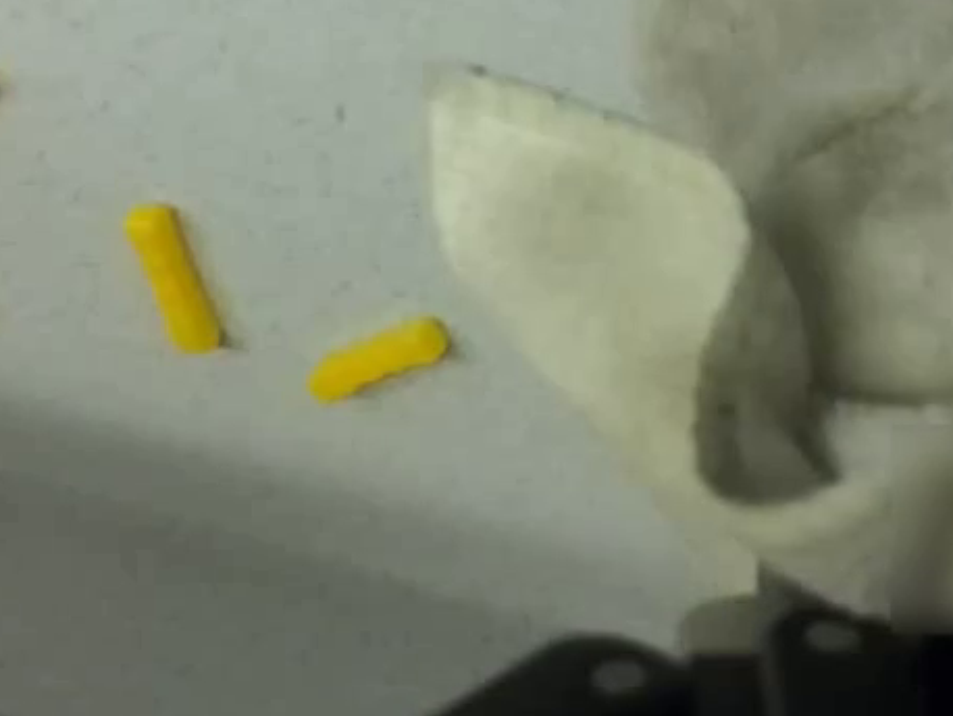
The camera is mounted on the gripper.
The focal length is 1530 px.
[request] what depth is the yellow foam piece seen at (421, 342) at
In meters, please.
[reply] 0.471 m
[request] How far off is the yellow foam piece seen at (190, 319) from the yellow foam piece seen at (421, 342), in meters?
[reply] 0.080 m
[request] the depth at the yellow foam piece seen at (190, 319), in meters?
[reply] 0.493 m
